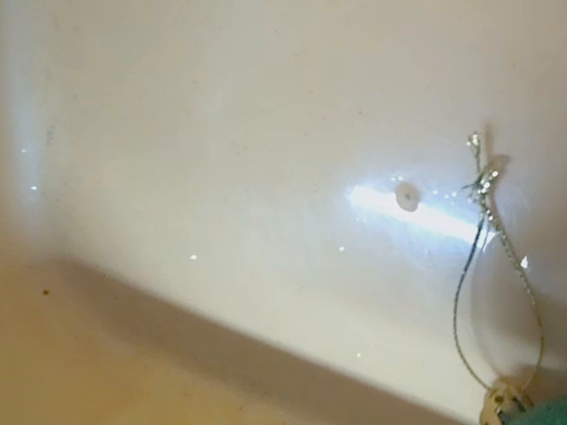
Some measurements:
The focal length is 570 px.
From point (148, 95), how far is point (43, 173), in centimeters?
4.1 centimeters
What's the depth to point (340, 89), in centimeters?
12.0 centimeters
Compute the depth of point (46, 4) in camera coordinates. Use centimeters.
15.7 centimeters
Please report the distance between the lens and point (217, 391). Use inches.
6.4 inches
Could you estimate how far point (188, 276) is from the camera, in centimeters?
16.0 centimeters
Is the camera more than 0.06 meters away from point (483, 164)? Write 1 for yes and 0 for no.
1
